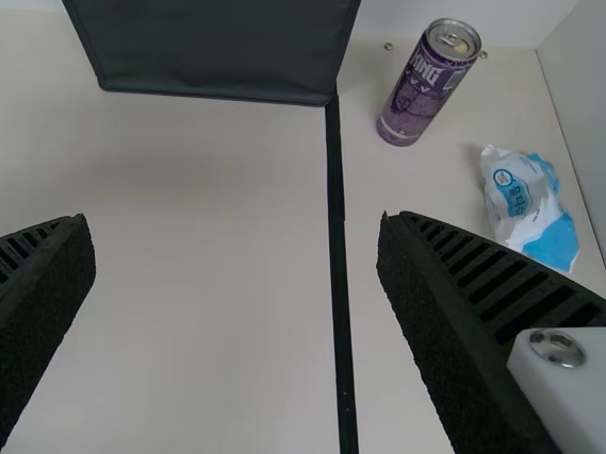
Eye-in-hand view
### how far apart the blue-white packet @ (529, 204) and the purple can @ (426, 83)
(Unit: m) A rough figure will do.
0.17m

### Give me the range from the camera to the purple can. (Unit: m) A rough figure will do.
0.42m

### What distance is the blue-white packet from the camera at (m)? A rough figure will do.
0.44m

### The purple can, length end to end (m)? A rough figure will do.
0.16m

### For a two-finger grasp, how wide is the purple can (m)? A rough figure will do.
0.06m

